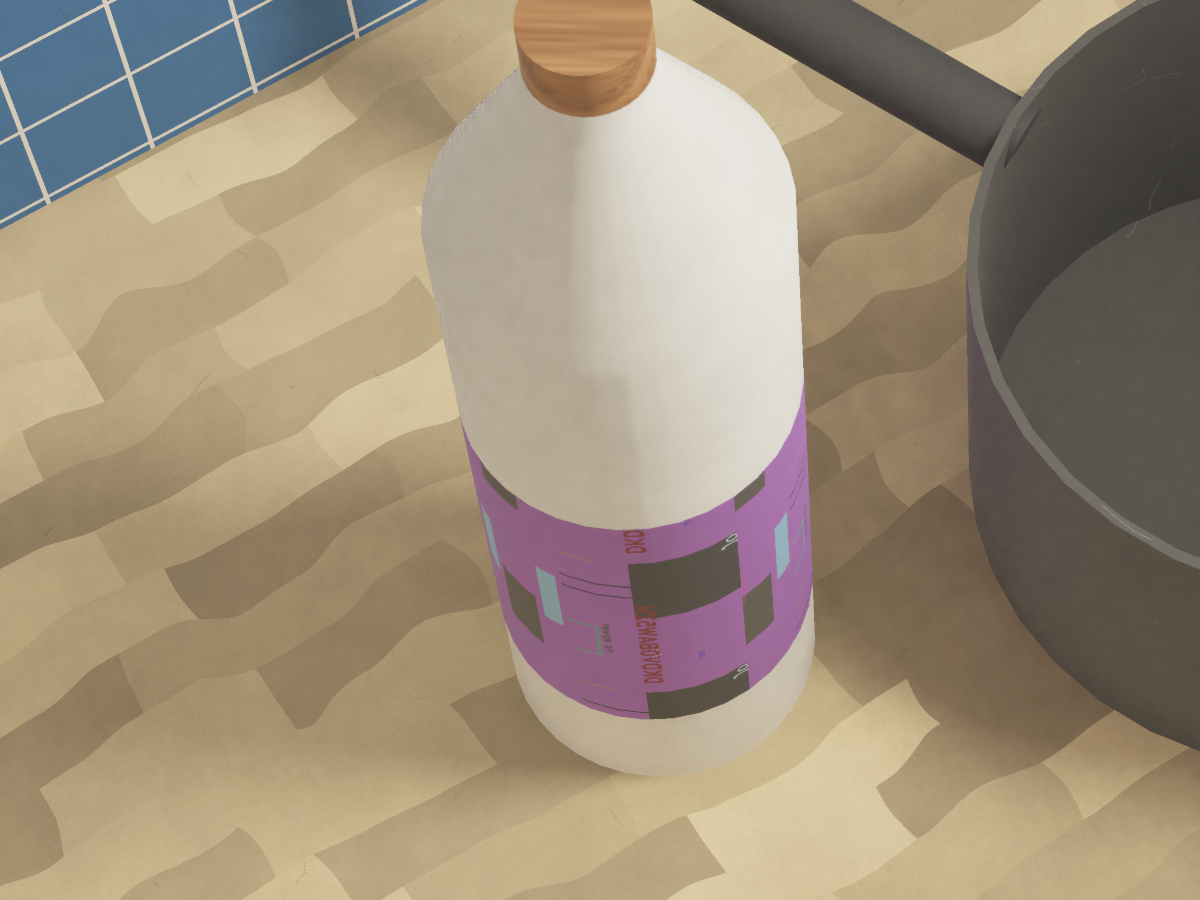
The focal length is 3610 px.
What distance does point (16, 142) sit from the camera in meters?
1.10

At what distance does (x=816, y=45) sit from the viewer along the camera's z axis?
99.5cm

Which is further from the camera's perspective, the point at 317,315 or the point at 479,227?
the point at 317,315

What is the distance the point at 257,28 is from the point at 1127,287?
28.0 centimetres

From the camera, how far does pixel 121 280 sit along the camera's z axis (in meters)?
1.12

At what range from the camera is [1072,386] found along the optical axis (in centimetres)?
107.2

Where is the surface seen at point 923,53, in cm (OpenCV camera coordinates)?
(8.9, -10.9, 99.3)

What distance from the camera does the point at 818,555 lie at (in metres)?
1.06

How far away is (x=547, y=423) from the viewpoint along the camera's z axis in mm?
848

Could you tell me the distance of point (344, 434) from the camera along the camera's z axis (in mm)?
1086

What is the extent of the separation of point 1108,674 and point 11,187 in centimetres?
37.0

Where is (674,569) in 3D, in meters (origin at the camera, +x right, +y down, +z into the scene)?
(0.019, 0.030, 0.912)

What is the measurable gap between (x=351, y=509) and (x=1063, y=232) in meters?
0.23

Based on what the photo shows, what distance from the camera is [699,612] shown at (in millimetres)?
937

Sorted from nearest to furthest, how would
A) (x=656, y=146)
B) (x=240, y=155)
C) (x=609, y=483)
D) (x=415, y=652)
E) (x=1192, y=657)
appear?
(x=656, y=146) < (x=609, y=483) < (x=1192, y=657) < (x=415, y=652) < (x=240, y=155)

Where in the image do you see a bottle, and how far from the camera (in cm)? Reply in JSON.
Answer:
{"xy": [631, 388], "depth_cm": 82.8}

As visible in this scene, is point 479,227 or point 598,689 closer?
point 479,227

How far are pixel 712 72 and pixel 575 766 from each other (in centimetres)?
24.0
